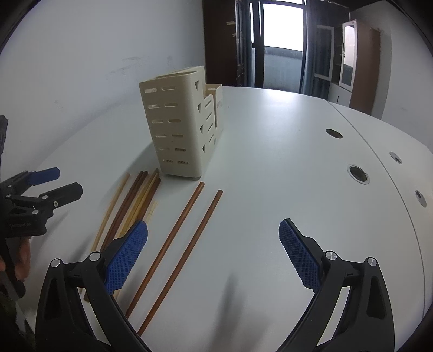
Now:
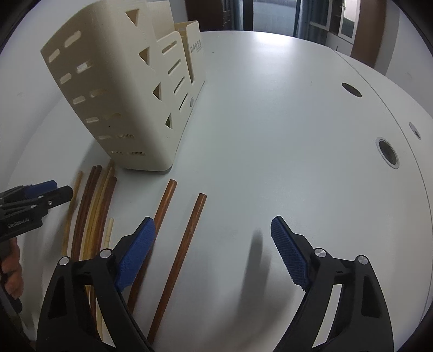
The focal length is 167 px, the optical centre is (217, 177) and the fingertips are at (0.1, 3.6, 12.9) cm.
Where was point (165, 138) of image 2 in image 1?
[201, 157]
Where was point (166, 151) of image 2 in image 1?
[201, 165]
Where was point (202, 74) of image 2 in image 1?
[221, 124]
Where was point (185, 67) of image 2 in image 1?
[213, 117]
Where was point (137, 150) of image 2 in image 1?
[183, 160]
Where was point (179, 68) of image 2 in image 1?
[211, 117]
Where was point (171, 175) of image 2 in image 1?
[200, 180]
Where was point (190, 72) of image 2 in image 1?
[215, 121]
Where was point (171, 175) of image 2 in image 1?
[201, 180]
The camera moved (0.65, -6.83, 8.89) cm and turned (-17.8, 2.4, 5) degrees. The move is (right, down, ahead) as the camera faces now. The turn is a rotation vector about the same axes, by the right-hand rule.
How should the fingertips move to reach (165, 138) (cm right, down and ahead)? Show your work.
In image 1: (201, 157)
Lens distortion: too large to triangulate
Depth ≈ 13.8 cm
Right of the camera ≈ -4.5 cm
Down from the camera ≈ -3.4 cm
From the fingertips = (right, down, depth) - fingertips = (-4.5, -3.4, 13.8) - (0.1, 3.6, 12.9) = (-4.6, -7.0, 0.9) cm
Between the fingers? no
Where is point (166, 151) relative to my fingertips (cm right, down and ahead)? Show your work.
In image 1: (201, 165)
Lens distortion: small
Without the rotation = (201, 165) rotated by (17.8, -2.4, -5) degrees = (189, 112)
Shift in y = 112 - 151 = -39 px
Pixels from centre = 112 - 177 = -65 px
Depth = (focal length * move down - pixels from centre * move ahead) / shift = (167 * (-6.83) - (-65) * 8.89) / (-39) = (-1140.61 - (-577.85)) / (-39) = -562.76 / (-39) = 14.4 cm
Right of the camera ≈ -4.6 cm
Down from the camera ≈ -2.3 cm
From the fingertips = (right, down, depth) - fingertips = (-4.6, -2.3, 14.4) - (0.1, 3.6, 12.9) = (-4.7, -5.9, 1.5) cm
Between the fingers? no
